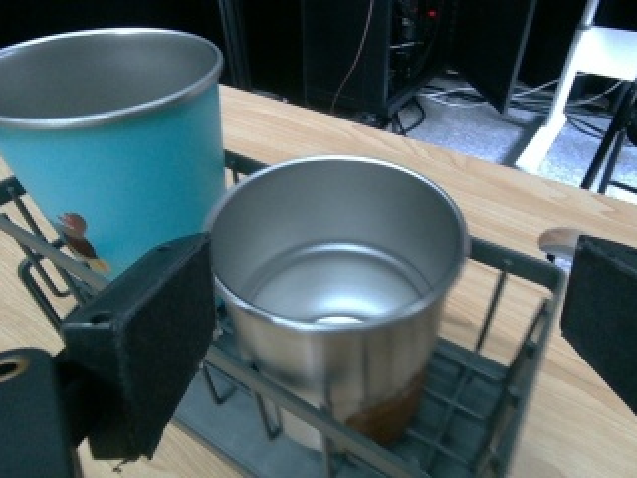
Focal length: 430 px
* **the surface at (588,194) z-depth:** 34.9 centimeters.
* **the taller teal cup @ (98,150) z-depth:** 13.1 centimeters.
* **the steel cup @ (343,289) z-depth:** 19.4 centimeters.
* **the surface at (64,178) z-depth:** 13.7 centimeters.
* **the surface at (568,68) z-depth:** 146.4 centimeters.
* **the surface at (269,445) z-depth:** 19.2 centimeters.
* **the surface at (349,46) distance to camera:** 147.4 centimeters.
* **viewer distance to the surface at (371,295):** 19.0 centimeters.
